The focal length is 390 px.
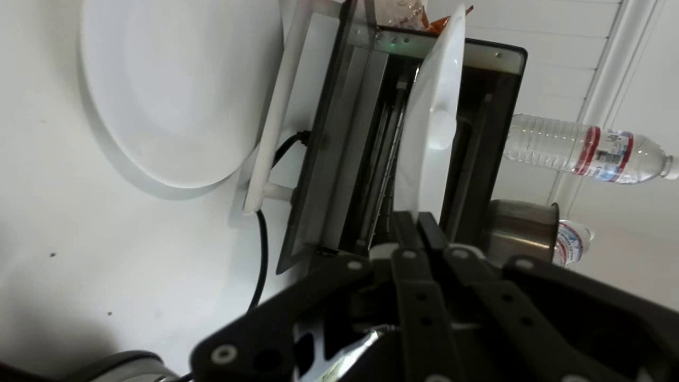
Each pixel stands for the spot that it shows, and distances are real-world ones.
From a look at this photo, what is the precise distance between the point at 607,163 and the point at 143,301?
0.547 meters

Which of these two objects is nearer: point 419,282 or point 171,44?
point 419,282

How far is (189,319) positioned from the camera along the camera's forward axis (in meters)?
0.314

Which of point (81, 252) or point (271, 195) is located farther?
point (271, 195)

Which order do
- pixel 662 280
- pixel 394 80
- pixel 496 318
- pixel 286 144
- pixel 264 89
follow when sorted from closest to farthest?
pixel 496 318 → pixel 264 89 → pixel 286 144 → pixel 394 80 → pixel 662 280

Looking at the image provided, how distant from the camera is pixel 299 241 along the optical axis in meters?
0.364

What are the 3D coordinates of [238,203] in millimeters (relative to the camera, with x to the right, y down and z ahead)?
(-90, 10, 340)

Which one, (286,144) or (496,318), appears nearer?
(496,318)

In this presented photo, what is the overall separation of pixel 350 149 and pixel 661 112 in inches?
37.84

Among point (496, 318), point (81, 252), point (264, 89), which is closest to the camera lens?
point (496, 318)

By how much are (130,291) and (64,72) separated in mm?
139

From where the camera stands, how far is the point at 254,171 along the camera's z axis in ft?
1.020

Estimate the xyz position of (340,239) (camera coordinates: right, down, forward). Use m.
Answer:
(-0.001, 0.061, 0.507)

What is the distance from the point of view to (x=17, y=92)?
0.169 meters

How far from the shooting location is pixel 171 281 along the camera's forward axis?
0.935 ft

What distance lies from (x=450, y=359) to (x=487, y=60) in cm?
43.3

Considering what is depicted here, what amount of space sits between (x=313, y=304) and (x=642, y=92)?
1.207 meters

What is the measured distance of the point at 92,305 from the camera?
229 mm

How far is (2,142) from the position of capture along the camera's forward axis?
0.169m

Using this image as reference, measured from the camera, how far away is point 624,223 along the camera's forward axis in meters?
1.156

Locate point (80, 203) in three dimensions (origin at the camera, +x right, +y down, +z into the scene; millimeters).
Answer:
(-139, 6, 208)

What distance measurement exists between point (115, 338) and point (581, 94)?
1.154m

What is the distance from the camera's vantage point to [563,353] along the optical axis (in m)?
0.076
